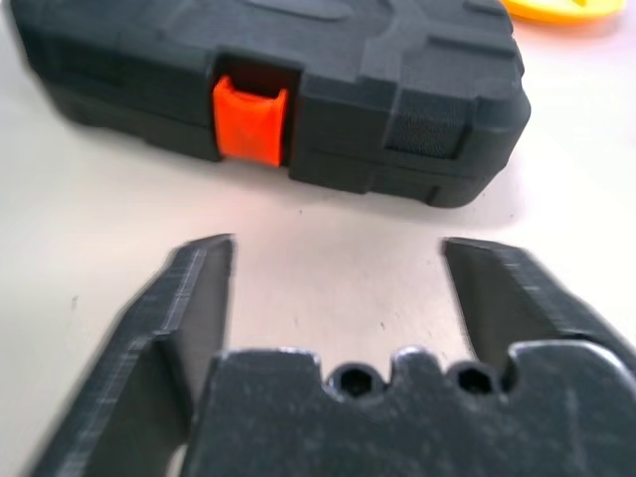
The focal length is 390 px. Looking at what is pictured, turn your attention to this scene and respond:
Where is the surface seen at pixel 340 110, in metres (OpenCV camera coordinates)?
(0.010, -0.048, 0.157)

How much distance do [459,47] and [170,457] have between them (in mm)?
190

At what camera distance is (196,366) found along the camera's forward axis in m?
0.070

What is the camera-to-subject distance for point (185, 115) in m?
0.172

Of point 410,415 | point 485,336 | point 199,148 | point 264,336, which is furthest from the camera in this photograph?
point 199,148

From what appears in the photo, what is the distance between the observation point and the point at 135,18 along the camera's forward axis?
16.1 cm

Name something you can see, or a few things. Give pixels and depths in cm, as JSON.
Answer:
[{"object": "orange latch", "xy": [250, 120], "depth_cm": 16.3}, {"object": "closed case", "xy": [397, 89], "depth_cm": 15.6}]

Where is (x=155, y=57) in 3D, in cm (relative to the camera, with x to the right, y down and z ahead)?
(-6.4, -7.0, 15.6)

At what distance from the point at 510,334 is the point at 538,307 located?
11mm

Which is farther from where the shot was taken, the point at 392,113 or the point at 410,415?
the point at 392,113

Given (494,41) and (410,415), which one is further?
(494,41)

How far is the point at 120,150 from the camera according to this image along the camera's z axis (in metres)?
0.201

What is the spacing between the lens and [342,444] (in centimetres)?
4.3

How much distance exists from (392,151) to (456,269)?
7.9 centimetres

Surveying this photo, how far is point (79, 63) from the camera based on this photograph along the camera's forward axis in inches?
6.56

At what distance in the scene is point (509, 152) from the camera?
0.571 ft

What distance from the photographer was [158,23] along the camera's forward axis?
16.0 centimetres

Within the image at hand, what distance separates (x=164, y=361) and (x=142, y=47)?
0.458 feet
